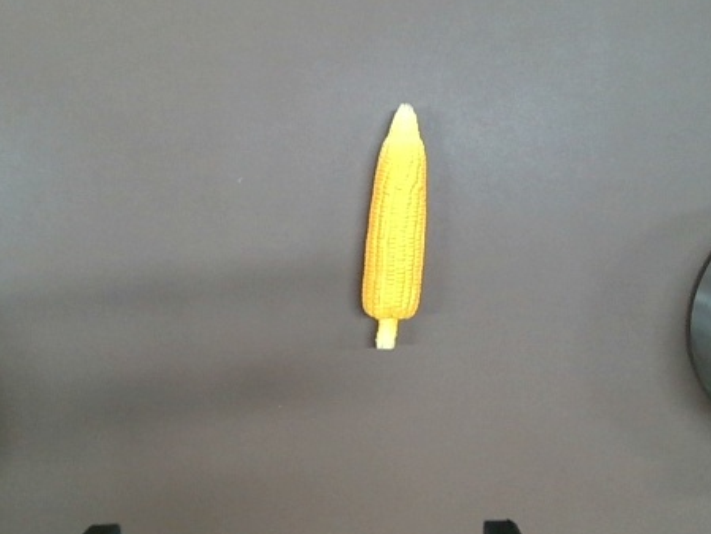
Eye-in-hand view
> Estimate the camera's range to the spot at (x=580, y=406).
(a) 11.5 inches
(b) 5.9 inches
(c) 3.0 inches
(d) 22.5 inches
(d)
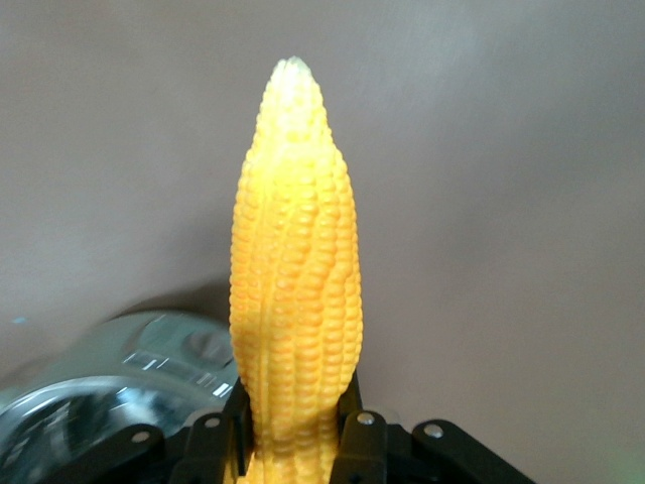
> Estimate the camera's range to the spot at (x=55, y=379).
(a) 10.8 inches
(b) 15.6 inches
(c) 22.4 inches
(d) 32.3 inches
(a)
